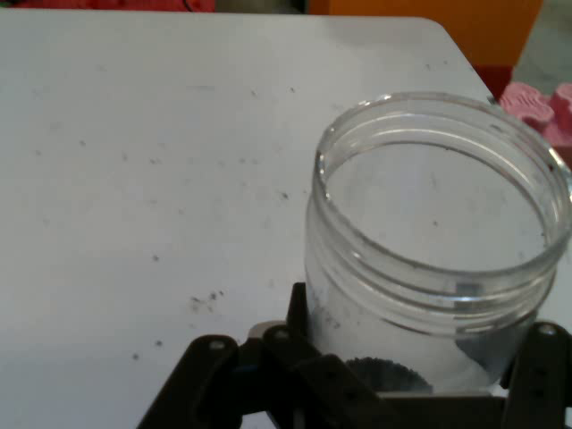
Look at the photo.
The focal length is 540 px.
Which one is more distant from the lens: point [333, 96] or point [385, 29]?
Point [385, 29].

Which one is more distant from the lens: point [295, 260] or point [286, 20]?
Point [286, 20].

Which one is more distant from the lens: point [68, 29] or point [508, 44]?
Point [508, 44].

Please verify whether the lens is less than 70 centimeters from point [214, 202].
Yes.

Tell me the distance between point [214, 202] and point [385, 29]. In cm, please.
37.3 centimeters.

